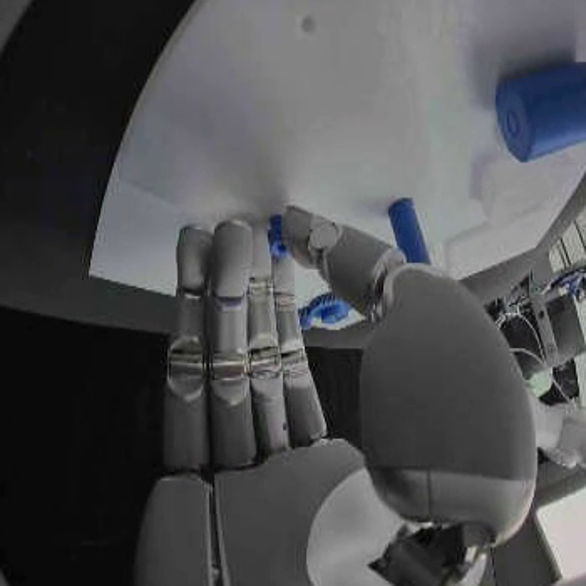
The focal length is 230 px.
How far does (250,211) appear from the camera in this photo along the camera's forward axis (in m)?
0.125

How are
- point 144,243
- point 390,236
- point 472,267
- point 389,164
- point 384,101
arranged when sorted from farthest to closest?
point 472,267 > point 390,236 > point 144,243 > point 389,164 > point 384,101

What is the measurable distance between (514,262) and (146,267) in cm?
50.6

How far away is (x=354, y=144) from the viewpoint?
9.6 cm

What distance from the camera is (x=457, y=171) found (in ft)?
0.361

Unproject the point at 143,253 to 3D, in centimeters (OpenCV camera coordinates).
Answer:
(-10.5, -2.3, 14.0)

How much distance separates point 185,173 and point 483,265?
36.6 cm

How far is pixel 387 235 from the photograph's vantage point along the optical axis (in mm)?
163

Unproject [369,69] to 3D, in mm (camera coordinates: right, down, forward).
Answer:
(26, -69, 67)

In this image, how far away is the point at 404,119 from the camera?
8.5cm

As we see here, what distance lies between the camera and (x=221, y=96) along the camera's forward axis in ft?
0.231

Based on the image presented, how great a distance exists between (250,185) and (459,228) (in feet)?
0.603

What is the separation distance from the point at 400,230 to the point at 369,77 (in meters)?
0.068

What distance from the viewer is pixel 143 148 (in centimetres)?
7.8

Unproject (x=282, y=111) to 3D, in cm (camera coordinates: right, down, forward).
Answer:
(-0.6, -5.8, 8.0)

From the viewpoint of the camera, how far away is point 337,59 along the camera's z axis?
0.212 feet

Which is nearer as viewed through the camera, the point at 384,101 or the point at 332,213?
the point at 384,101

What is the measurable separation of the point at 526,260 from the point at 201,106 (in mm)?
505

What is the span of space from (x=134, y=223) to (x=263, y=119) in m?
0.089

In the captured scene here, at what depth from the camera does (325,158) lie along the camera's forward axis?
0.102m

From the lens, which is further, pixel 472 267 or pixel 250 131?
pixel 472 267

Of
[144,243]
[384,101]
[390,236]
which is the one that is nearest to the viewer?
[384,101]

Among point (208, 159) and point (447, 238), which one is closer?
point (208, 159)
